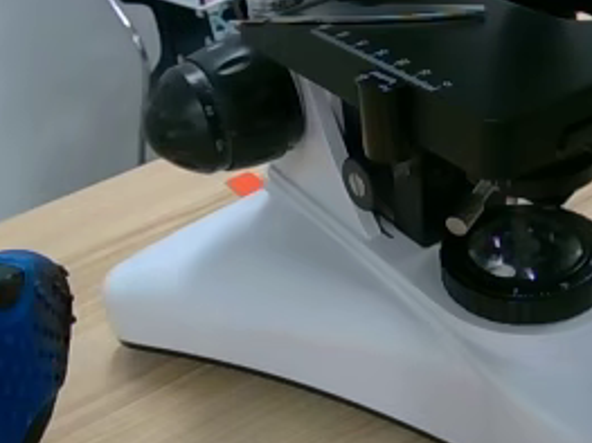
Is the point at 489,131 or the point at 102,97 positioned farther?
the point at 102,97

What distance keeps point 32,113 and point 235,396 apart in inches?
46.61

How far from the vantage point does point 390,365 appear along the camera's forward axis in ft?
1.129

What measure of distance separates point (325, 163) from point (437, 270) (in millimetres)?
69

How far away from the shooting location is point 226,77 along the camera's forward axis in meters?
0.357

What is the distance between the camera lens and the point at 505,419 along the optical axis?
0.309 m

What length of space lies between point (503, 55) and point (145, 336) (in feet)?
0.809

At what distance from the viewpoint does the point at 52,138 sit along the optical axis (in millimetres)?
1525

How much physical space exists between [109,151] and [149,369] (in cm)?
120.8

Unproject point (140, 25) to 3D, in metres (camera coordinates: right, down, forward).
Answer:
(-0.247, -0.311, 1.458)

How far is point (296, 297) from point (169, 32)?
1.066 metres

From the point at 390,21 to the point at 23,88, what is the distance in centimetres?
130.3

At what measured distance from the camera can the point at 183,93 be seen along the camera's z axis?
1.181ft

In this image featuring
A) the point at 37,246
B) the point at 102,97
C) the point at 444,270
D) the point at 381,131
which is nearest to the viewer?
the point at 381,131

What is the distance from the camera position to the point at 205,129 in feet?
1.174

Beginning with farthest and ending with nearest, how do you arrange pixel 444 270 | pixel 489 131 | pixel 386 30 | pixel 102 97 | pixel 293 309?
pixel 102 97 > pixel 293 309 > pixel 444 270 > pixel 386 30 > pixel 489 131

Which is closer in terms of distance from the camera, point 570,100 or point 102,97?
point 570,100

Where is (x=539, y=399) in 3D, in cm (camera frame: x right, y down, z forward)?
(8.4, 6.1, 29.9)

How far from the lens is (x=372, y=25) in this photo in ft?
0.880

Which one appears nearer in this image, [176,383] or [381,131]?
[381,131]

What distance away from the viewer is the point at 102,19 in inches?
59.99

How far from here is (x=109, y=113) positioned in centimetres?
158.3

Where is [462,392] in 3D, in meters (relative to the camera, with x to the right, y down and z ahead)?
(0.062, 0.064, 0.325)
